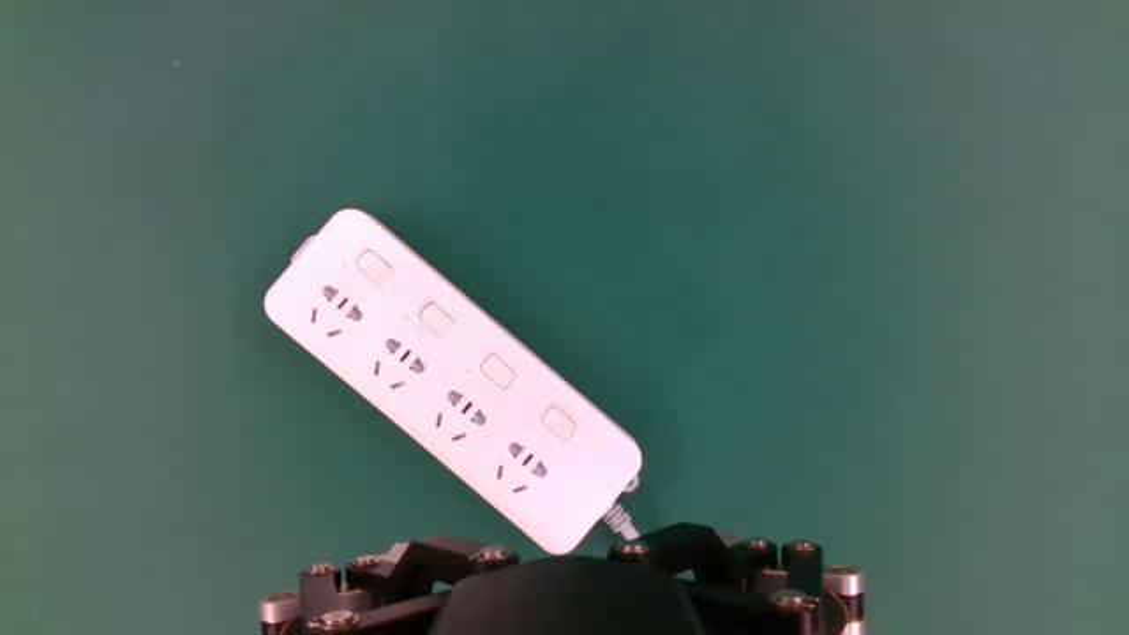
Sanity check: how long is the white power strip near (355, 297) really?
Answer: 21.1cm.
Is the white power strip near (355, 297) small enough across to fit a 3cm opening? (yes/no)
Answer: No.
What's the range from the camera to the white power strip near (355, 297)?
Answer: 42.0cm.
